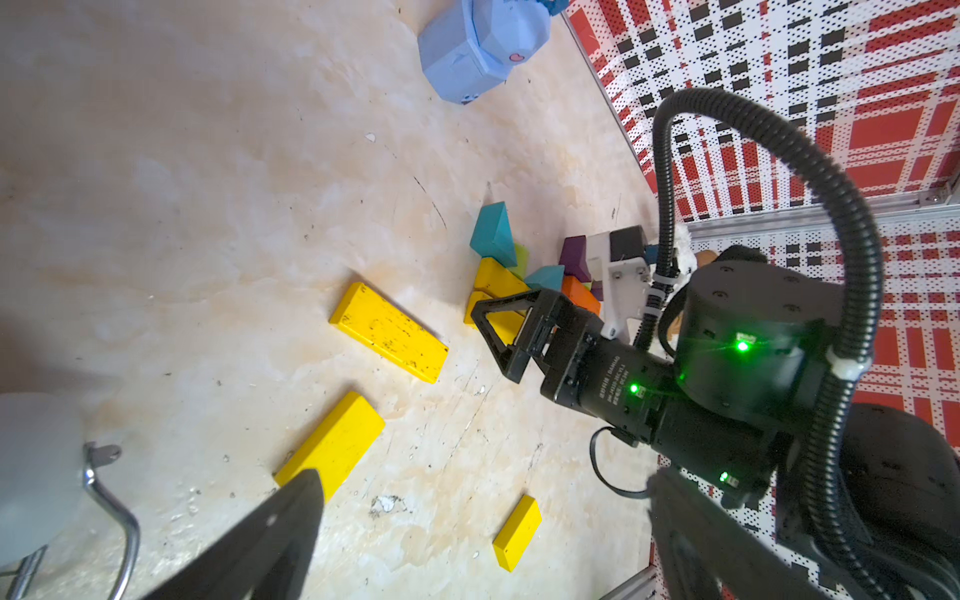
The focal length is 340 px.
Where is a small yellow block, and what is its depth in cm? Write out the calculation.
Pixel: (338, 444)
Edge pixels: (312, 433), (352, 468)
Span in pixels = √((352 - 312)² + (468 - 433)²) = 53 px
Real span ≈ 3.2 cm
Depth = focal length × real span / span in pixels = 340 × 3.2 / 53 = 20.5 cm
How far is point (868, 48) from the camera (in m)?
0.448
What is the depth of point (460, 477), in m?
0.303
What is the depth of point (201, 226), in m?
0.171
